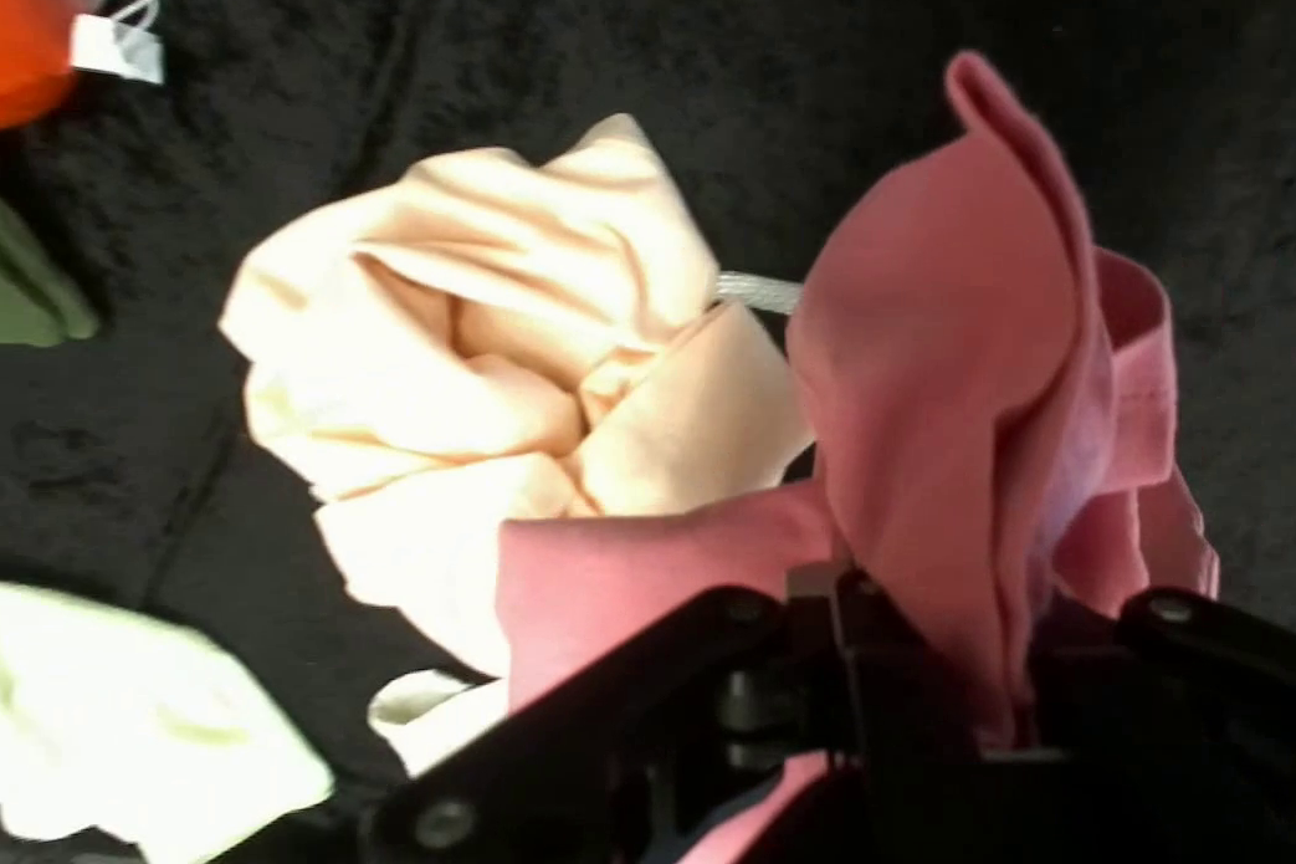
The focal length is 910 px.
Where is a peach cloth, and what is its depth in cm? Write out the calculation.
Pixel: (506, 374)
Edge pixels: (319, 498), (710, 253)
Span in pixels = sqrt((710 - 319)^2 + (498 - 253)^2) = 461 px
Physical span: about 19.0 cm
Distance from the camera = focal length * physical span / span in pixels = 910 * 19.0 / 461 = 37.5 cm
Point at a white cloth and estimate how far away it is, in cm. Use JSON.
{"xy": [108, 729], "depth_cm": 46.1}
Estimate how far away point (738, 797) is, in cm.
11.9
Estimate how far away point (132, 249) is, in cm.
38.6
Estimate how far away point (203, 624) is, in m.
0.48
